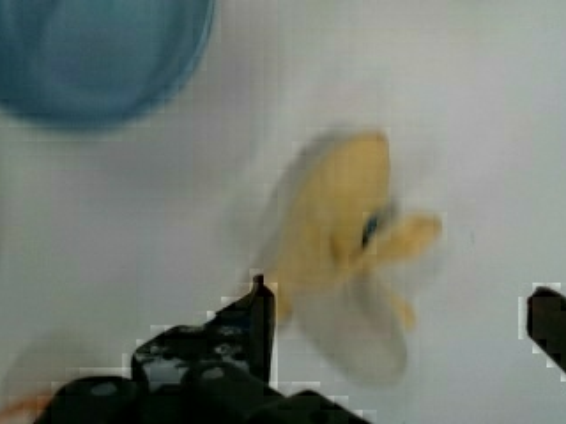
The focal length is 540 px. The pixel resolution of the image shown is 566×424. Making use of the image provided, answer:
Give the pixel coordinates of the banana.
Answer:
[340, 232]

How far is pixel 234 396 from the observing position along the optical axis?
96mm

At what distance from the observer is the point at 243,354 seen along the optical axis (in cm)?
11.4

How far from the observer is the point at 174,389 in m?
0.106

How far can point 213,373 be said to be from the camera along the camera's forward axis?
102mm
